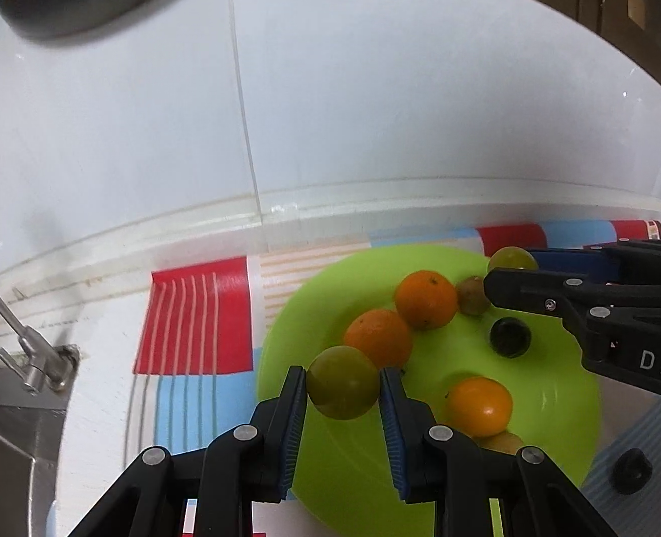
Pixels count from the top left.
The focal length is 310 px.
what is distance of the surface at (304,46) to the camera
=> Roughly 16.4 centimetres.
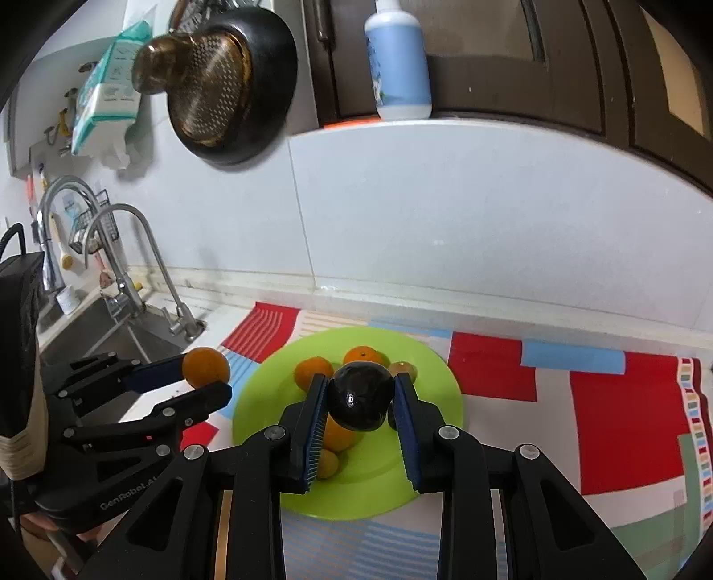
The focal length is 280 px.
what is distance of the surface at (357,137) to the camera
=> Roughly 23.6 centimetres.
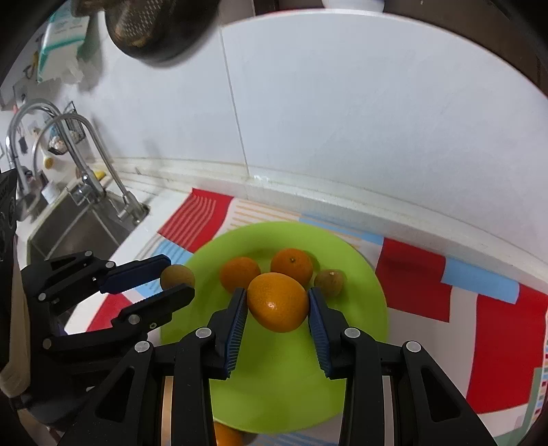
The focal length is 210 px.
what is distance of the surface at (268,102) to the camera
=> Roughly 18.3 centimetres.
